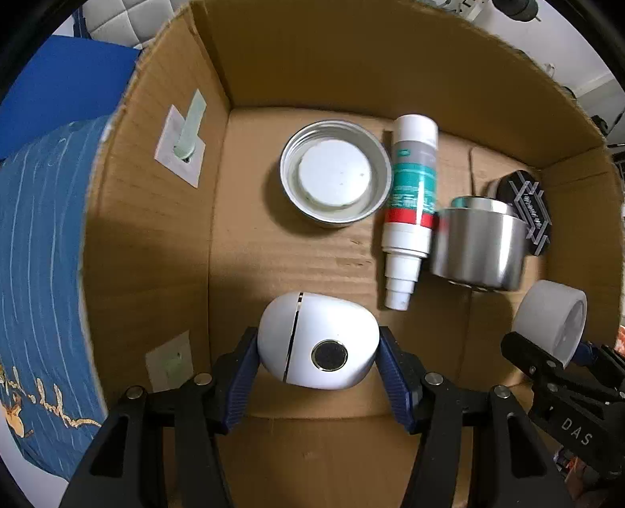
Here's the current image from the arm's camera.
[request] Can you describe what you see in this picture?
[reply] Your black gripper reaches into an open cardboard box holding a smooth white object, a capped tube, metal containers, a white roll and a black patterned item, with blue fabric off to the left.
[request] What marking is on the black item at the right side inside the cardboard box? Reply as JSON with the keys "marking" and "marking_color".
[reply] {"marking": "lines", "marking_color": "white"}
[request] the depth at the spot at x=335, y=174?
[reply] 13.3 centimetres.
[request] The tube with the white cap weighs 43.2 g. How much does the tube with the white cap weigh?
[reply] 43.2 g
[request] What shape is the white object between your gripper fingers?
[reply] It is a rounded, egg-like shape.
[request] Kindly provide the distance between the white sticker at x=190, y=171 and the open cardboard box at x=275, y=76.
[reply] 7.9 centimetres.
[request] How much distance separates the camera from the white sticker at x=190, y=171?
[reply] 11.5 centimetres.
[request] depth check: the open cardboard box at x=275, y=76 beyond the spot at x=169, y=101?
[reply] Yes.
